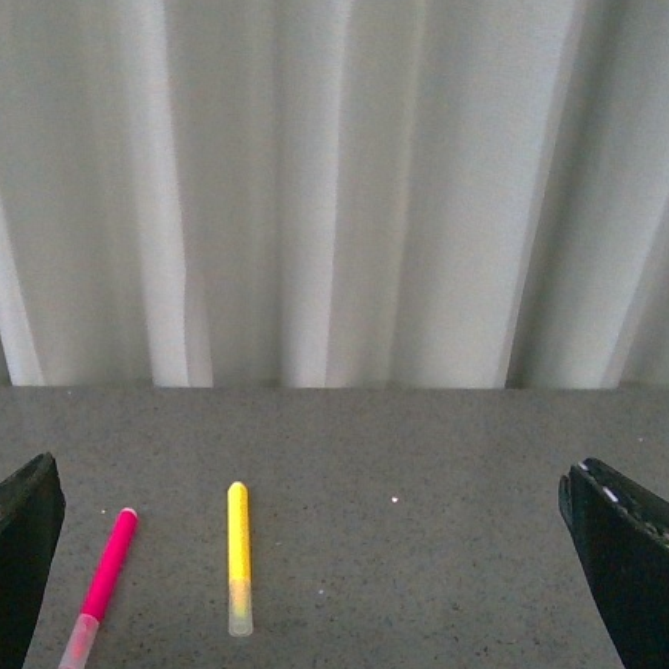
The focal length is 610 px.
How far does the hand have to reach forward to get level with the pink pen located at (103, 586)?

About 197 mm.

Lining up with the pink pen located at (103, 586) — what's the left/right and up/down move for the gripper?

110 mm to the left; 283 mm down.

